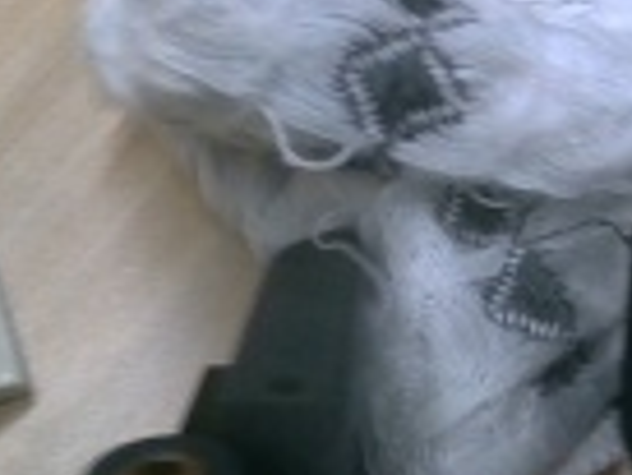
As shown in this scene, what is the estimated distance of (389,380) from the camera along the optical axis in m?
0.085

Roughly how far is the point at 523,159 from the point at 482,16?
0.013m

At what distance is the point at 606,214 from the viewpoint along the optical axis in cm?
9.0

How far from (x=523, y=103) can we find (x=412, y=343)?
23 millimetres

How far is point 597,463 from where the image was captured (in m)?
0.102

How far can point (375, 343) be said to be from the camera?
8.6 cm

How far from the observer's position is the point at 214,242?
12.3cm

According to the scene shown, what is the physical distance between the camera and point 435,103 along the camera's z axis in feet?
0.281

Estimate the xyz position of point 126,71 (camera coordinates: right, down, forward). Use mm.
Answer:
(-17, -16, 96)

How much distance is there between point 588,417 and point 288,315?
30mm

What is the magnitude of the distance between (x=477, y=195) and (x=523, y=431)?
0.069 ft

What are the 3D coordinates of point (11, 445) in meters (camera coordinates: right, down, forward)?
(-0.033, 0.023, 0.113)

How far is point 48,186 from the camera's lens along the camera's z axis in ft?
0.412

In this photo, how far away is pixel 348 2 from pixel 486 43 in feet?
0.042

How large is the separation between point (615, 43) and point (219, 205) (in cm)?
5.0

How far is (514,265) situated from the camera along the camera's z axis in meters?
0.087

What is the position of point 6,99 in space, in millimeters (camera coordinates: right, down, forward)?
(-39, -17, 130)

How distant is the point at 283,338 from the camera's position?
3.12 inches
